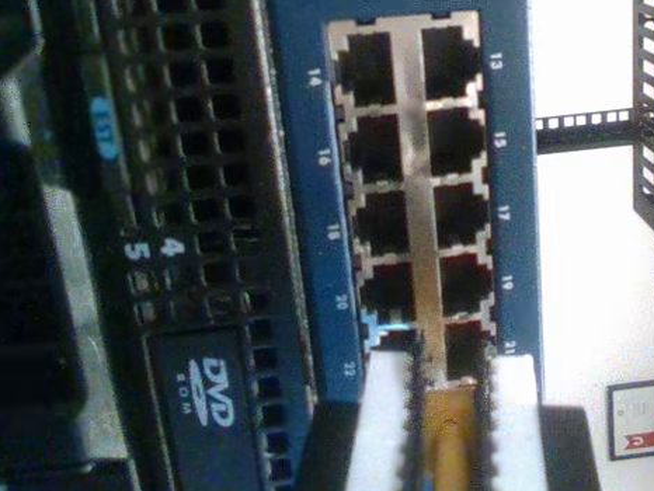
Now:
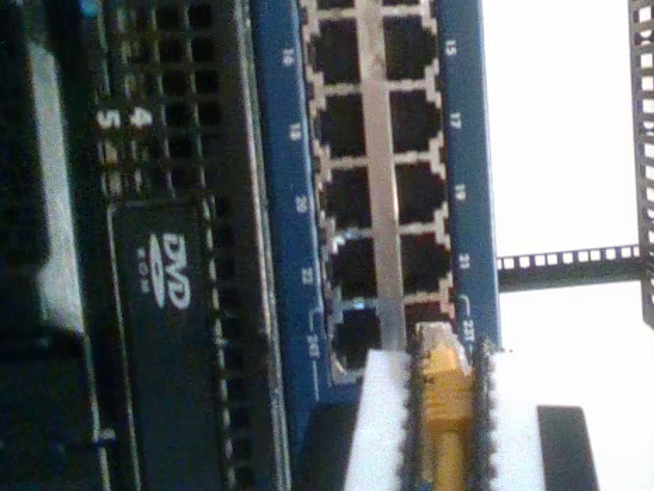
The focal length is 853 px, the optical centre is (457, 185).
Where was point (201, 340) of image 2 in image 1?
[246, 450]
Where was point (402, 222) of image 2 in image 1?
[446, 313]
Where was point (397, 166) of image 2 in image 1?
[442, 258]
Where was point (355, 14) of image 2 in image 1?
[397, 109]
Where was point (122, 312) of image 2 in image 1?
[165, 433]
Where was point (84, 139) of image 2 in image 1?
[112, 270]
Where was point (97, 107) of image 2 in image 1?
[124, 240]
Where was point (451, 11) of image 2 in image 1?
[501, 101]
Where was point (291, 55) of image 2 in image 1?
[327, 154]
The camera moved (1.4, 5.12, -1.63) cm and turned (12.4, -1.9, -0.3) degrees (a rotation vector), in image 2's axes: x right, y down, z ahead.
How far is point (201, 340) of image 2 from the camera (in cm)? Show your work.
Match in image 1: (246, 450)
Lens distortion: small
Corrected for the turn = (246, 450) rotated by (-12.4, 1.9, 0.3) degrees = (255, 666)
Disparity in y = 666 − 340 = 326 px
Pixels from centre = 666 − 185 = 481 px
Depth = (focal length × move down − pixels from centre × move ahead) / disparity = (853 × 5.12 − 481 × (-1.63)) / 326 = (4367.36 − (-784.03)) / 326 = 5151.39 / 326 = 15.8 cm
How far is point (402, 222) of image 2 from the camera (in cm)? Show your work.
Match in image 1: (446, 313)
Lens distortion: small
Corrected for the turn = (446, 313) rotated by (-12.4, 1.9, 0.3) degrees = (473, 511)
Disparity in y = 511 − 222 = 289 px
Pixels from centre = 511 − 185 = 326 px
Depth = (focal length × move down − pixels from centre × move ahead) / disparity = (853 × 5.12 − 326 × (-1.63)) / 289 = (4367.36 − (-531.38)) / 289 = 4898.74 / 289 = 17.0 cm
